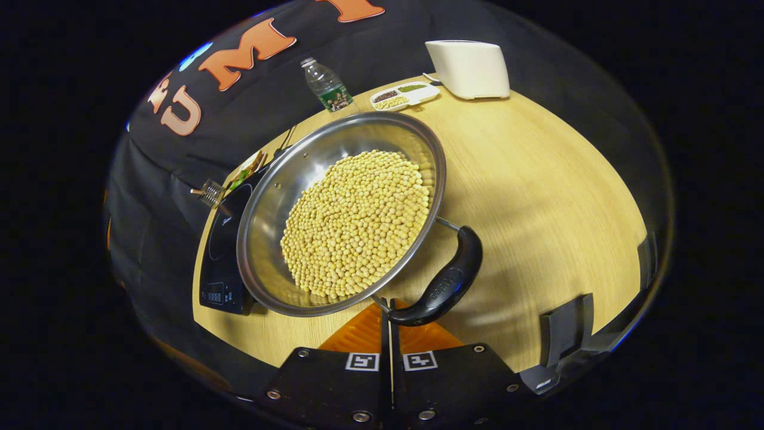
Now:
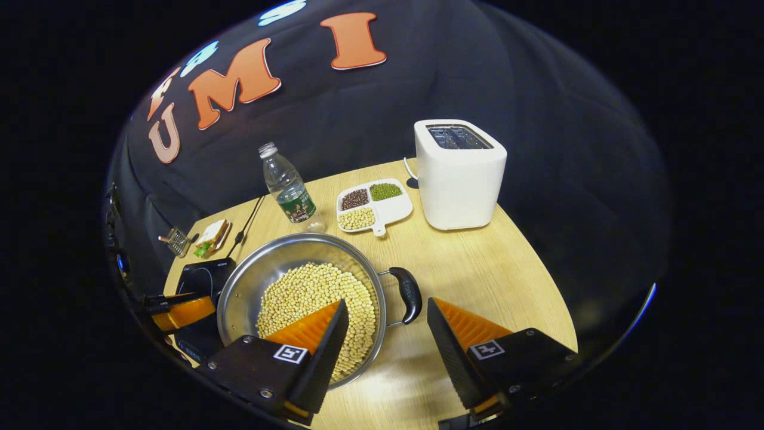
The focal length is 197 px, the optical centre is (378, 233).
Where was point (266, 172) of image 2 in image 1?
[308, 76]
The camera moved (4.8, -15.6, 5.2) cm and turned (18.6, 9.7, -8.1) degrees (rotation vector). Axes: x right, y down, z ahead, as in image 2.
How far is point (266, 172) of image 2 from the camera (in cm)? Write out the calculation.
In image 1: (308, 76)
Lens distortion: too large to triangulate
Depth: about 26.0 cm
